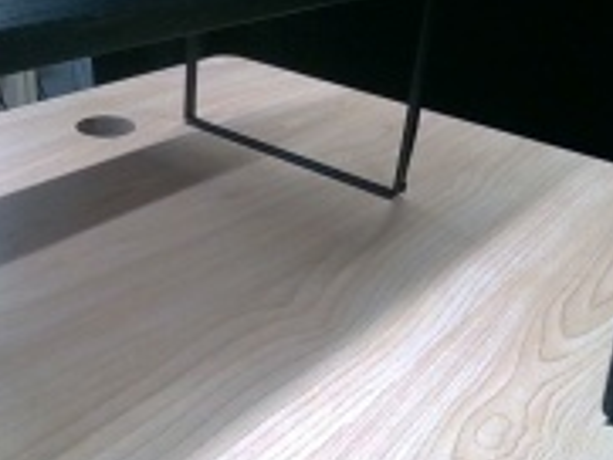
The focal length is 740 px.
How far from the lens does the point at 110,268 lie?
514 mm

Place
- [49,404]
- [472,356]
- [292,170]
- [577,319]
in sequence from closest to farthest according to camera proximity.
[49,404], [472,356], [577,319], [292,170]

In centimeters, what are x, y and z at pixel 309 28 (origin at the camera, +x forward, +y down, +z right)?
(148.1, -39.9, 0.1)

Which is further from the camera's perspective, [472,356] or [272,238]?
[272,238]

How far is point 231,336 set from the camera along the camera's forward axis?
0.46 metres

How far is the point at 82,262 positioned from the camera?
1.688ft

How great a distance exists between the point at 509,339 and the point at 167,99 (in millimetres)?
504

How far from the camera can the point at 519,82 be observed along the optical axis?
1364mm

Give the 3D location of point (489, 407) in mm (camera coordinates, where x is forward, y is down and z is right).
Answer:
(439, 101, 100)

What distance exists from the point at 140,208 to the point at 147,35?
25.9 cm

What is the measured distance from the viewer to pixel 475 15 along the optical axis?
1.38 meters

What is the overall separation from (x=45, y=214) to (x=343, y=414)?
298mm

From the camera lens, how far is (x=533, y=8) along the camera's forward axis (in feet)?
4.34

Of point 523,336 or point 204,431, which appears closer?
point 204,431

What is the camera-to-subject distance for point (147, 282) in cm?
50.3

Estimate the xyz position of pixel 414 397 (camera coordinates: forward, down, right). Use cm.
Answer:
(43.8, 9.6, 6.0)

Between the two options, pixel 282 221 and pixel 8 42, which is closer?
pixel 8 42

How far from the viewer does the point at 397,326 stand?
49.9 centimetres

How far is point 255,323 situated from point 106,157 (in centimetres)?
29.0

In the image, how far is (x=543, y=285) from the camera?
0.57 metres

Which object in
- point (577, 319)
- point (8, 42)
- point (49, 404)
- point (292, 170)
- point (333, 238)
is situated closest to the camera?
point (8, 42)

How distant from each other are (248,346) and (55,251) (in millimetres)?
171

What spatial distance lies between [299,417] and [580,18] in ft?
3.56
